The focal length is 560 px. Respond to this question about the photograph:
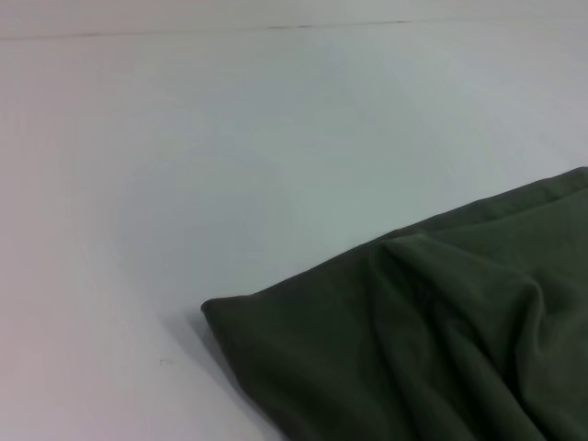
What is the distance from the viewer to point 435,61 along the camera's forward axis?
48.8cm

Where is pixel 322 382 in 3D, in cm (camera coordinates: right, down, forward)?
(1.3, 6.2, 21.9)

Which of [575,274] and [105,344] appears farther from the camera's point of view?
[575,274]

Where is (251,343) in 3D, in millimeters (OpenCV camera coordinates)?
(-14, 47, 220)

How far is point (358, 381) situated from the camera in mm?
225

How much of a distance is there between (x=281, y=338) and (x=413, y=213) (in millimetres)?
132

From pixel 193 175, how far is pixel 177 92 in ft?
0.255

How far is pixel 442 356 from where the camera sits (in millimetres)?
238

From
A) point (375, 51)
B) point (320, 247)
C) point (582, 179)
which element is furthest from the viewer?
point (375, 51)

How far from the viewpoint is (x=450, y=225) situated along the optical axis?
31.7cm

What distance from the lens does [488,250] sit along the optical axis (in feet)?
0.964

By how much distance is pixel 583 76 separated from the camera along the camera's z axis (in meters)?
0.567

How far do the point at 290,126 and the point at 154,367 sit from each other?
0.190m

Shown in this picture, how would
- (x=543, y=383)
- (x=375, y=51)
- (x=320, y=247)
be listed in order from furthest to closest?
(x=375, y=51)
(x=320, y=247)
(x=543, y=383)

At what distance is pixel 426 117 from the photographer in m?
0.410

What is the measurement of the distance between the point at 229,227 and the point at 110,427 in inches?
4.36

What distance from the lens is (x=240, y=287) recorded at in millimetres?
247

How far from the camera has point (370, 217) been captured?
308 millimetres

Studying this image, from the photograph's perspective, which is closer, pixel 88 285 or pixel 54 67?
pixel 88 285

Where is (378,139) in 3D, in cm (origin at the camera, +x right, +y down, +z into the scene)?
(6.0, -5.6, 37.0)

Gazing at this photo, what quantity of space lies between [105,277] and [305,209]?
4.37 inches
